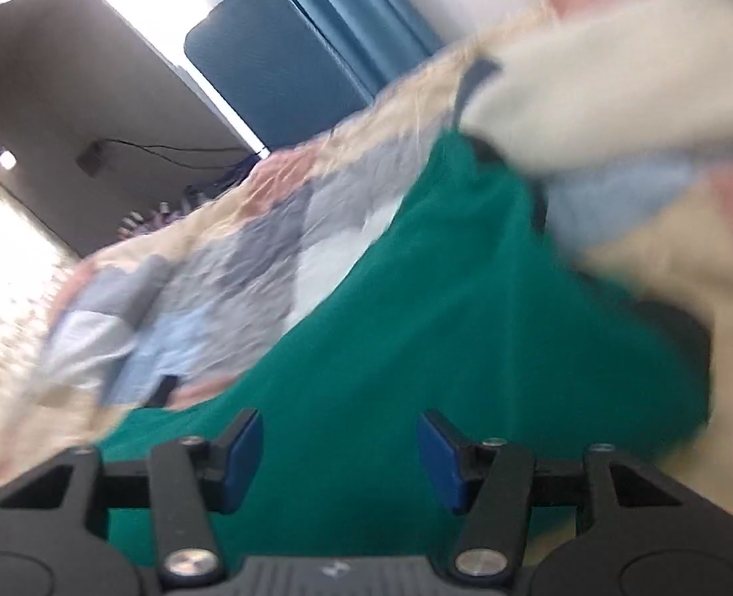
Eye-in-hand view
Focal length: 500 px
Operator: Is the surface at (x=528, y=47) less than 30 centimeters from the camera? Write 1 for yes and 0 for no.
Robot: 0
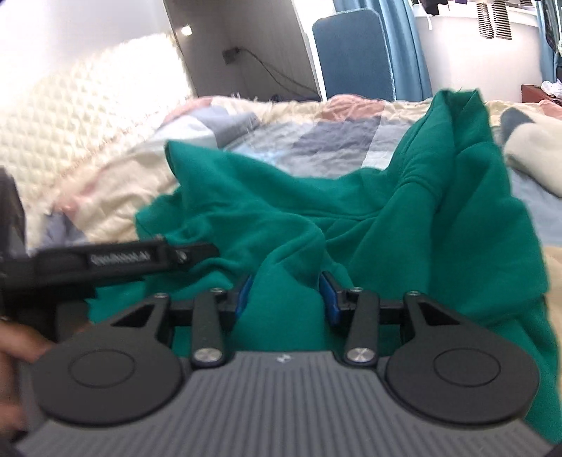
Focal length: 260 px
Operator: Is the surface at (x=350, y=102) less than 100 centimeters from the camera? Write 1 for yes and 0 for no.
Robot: 1
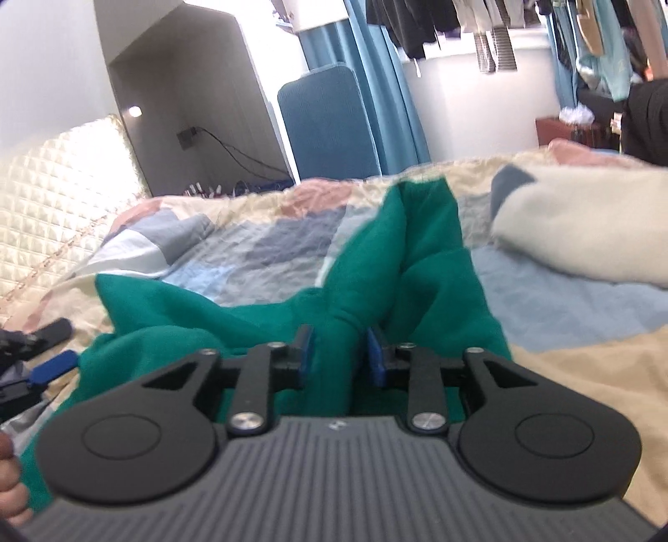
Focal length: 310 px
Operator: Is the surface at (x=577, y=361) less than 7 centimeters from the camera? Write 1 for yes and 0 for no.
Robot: 0
